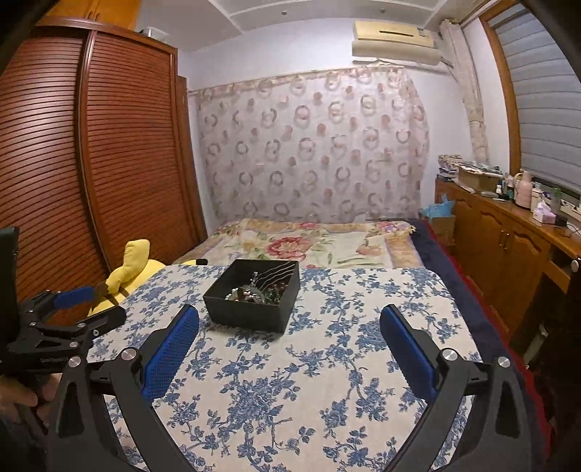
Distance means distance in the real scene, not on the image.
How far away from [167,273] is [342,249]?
904 mm

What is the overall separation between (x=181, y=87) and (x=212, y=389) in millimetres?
2564

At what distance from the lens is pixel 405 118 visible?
1659 mm

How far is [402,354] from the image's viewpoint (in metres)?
0.08

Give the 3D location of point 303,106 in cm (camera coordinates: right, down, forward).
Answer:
(13.1, -132.2, 183.6)

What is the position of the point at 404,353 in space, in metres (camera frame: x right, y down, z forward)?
(0.049, 0.046, 0.078)

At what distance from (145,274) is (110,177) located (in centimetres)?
51.0

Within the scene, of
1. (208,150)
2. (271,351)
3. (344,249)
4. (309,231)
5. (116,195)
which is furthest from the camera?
(208,150)

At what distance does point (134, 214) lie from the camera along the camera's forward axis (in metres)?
0.92

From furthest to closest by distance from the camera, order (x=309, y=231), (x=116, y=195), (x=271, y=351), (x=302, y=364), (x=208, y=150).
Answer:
(x=208, y=150)
(x=309, y=231)
(x=116, y=195)
(x=271, y=351)
(x=302, y=364)

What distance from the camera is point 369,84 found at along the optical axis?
1617mm

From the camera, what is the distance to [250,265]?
42.8cm

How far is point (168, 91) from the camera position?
1016 millimetres

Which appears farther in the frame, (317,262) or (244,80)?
(244,80)

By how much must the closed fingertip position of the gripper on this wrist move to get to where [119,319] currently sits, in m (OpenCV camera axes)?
(-0.148, 0.028, 0.015)

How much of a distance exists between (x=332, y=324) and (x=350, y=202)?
1.96 meters

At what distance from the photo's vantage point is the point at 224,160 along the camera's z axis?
2168mm

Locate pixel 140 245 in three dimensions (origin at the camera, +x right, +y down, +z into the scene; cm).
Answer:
(-52.9, 0.2, 67.2)

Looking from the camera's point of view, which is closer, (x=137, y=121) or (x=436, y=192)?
(x=137, y=121)

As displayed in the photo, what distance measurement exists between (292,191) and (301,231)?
0.85 meters

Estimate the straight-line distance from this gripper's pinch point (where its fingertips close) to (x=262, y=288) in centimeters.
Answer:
29.8

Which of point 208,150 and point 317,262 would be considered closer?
point 317,262

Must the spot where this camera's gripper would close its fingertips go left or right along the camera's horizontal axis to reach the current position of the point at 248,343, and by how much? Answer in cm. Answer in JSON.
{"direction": "left", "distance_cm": 6.2}

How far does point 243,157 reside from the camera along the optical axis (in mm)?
2127

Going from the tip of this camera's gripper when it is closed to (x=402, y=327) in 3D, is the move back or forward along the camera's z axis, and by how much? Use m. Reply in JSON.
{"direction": "back", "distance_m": 0.045}

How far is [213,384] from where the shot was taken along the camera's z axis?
0.774 ft

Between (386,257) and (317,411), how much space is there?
0.97 m
